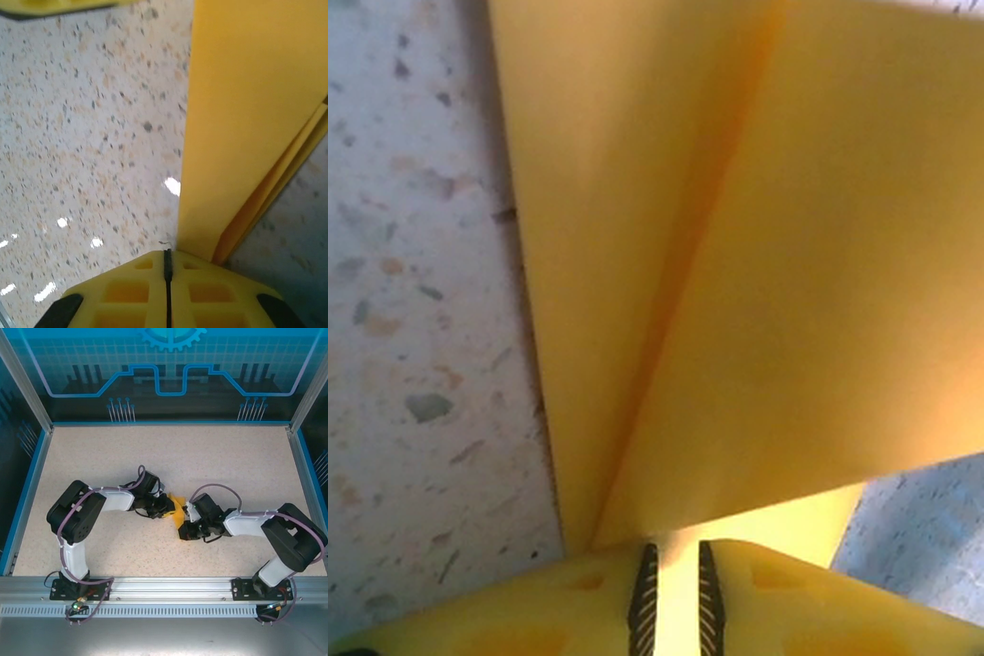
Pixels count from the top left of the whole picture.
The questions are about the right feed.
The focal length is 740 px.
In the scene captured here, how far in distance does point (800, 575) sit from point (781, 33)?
5.5cm

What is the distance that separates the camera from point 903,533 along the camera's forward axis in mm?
175

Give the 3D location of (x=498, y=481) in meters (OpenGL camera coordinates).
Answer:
(-0.015, -0.015, -0.072)

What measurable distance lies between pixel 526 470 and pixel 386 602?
0.017 m

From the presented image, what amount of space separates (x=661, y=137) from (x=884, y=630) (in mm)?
49

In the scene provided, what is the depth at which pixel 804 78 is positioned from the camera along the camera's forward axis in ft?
0.231

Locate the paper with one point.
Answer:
[817, 227]

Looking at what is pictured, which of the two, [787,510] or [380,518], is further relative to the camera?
[787,510]

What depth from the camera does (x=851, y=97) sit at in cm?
7.3

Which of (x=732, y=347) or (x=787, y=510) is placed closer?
(x=732, y=347)

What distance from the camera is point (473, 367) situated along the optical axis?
0.064 meters

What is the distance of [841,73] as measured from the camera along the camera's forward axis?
71 mm

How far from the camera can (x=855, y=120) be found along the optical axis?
0.074 meters

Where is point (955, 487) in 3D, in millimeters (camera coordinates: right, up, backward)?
(77, -41, -190)

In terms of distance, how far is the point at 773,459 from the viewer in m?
0.095

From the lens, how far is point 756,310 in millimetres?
82

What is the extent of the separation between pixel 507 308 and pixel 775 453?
0.149ft

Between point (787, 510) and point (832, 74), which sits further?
point (787, 510)
